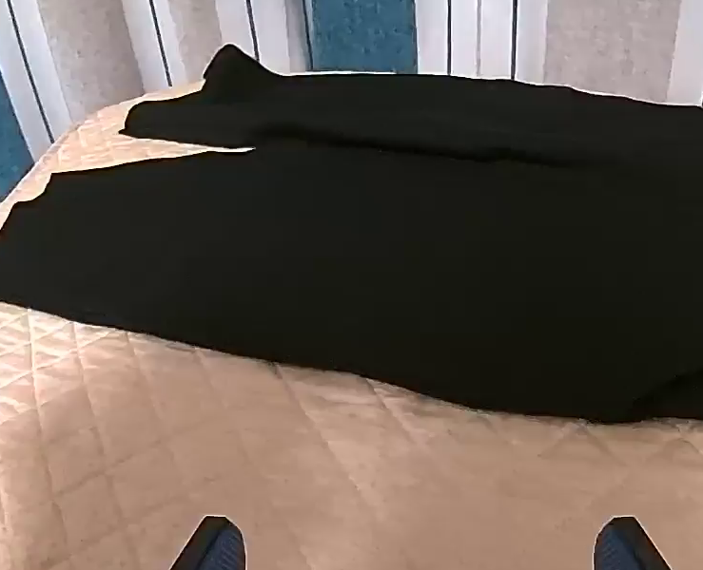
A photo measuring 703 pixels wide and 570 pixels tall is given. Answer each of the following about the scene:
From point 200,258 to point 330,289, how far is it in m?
0.086

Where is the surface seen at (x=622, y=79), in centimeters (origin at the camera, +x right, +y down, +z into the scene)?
(27.5, -22.7, 54.1)

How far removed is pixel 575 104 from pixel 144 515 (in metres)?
0.406

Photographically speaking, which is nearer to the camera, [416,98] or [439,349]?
[439,349]

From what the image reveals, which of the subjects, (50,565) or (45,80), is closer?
(50,565)

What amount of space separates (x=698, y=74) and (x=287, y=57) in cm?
45.5

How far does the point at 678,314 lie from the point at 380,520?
164mm

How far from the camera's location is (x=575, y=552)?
0.578ft

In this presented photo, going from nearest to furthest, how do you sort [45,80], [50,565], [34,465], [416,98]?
[50,565] → [34,465] → [416,98] → [45,80]

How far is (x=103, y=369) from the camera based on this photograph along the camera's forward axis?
0.275 meters

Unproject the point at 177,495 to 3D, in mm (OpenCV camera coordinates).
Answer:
(-72, 82, 216)

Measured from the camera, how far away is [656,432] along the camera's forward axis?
20.7 cm

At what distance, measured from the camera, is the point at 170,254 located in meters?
0.334

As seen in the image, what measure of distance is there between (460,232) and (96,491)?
0.220 metres

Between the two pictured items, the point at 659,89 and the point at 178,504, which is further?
the point at 659,89

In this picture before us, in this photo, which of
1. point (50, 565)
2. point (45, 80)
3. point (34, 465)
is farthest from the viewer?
point (45, 80)

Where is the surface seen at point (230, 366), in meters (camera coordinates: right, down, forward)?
(-0.057, 0.037, 0.266)

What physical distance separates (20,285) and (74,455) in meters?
0.161

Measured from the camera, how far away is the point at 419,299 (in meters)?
0.273

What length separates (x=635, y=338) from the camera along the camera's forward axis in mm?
234

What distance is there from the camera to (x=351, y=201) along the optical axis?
0.344 meters

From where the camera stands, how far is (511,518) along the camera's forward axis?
0.191 m

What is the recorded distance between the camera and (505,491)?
200 millimetres
